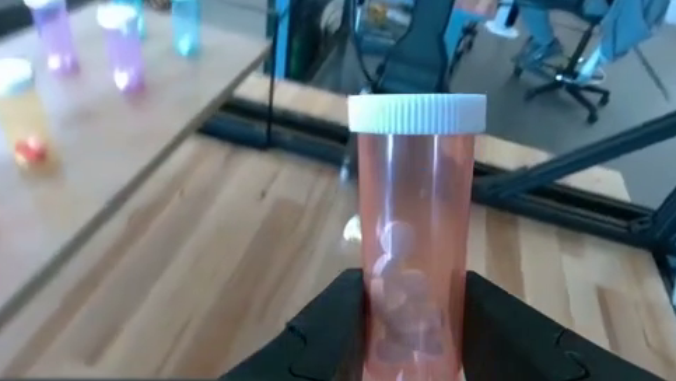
- the pink medicine bottle at pixel (413, 244) vs the spot at pixel (525, 70) farther: The spot at pixel (525, 70).
- front-most of the spot at pixel (343, 317), the spot at pixel (97, 346): The spot at pixel (343, 317).
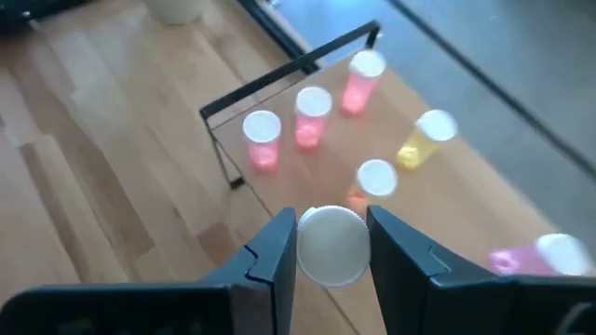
- the spot at pixel (41, 145) vs the spot at pixel (407, 14) farther: The spot at pixel (407, 14).
- front-most of the spot at pixel (275, 15), the spot at pixel (466, 246): The spot at pixel (466, 246).
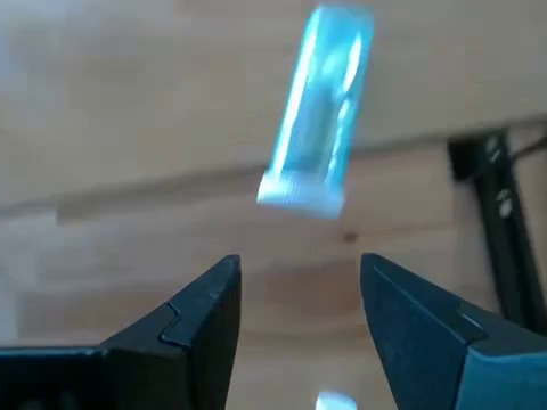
- the spot at pixel (486, 218) vs the pale green bottle at pixel (316, 108) farther: The spot at pixel (486, 218).
- front-most of the spot at pixel (18, 107), the spot at pixel (104, 361): The spot at pixel (104, 361).
